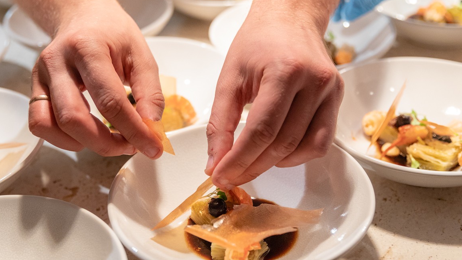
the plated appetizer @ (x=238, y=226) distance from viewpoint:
54.6 cm
